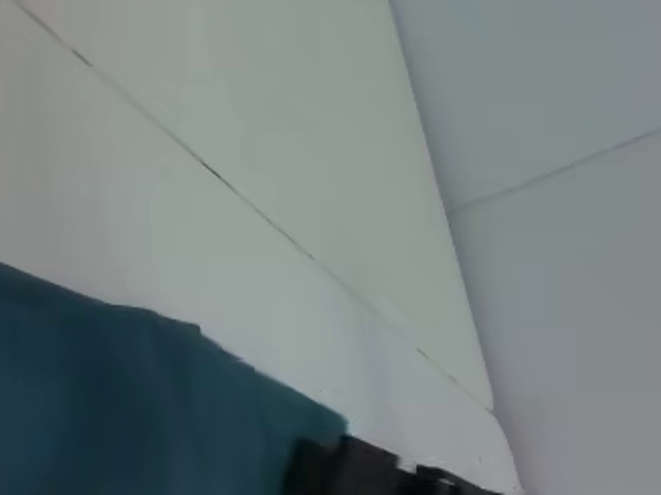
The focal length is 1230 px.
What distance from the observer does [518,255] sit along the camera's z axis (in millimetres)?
1026

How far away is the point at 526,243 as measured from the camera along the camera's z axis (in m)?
1.026

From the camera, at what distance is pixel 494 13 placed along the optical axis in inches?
43.54

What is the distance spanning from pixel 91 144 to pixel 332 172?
31.7cm

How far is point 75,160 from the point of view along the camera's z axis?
459mm

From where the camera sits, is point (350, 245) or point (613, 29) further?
point (613, 29)

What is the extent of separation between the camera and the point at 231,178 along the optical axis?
606mm

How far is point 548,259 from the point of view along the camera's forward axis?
101.2cm

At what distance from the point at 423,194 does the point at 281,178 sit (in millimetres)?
346

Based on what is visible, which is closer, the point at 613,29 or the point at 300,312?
the point at 300,312

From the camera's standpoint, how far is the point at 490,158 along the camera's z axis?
1066 mm

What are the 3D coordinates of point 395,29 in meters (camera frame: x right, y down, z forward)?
(0.061, -0.206, 1.150)

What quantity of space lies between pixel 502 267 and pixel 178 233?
1.795 ft

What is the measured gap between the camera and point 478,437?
88.8 cm

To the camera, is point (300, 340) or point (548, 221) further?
point (548, 221)

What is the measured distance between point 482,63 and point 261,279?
1.832 feet

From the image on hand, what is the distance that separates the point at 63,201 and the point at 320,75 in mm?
420

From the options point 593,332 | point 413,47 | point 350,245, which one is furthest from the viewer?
point 413,47

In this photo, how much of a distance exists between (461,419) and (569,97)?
1.071ft

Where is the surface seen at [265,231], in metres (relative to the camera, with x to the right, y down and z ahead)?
(-0.033, -0.008, 0.624)

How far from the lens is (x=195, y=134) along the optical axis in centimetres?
58.0

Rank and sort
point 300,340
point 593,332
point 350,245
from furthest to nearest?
point 593,332, point 350,245, point 300,340

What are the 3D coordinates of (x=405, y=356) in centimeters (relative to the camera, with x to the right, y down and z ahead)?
(4.7, 6.9, 78.7)
